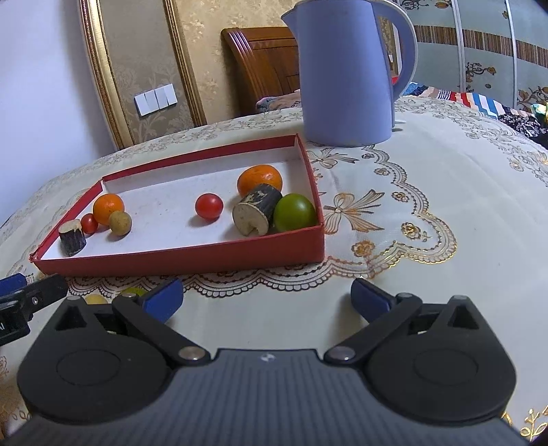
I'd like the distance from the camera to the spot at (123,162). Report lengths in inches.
It's 20.0 inches away.
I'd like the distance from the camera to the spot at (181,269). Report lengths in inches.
It's 7.5 inches away.
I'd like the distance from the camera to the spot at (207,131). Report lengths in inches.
It's 22.2 inches away.
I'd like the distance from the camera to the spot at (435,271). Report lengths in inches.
It's 5.9 inches away.
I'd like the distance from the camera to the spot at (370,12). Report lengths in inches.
It's 10.1 inches away.
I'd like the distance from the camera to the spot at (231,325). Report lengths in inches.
It's 6.0 inches away.
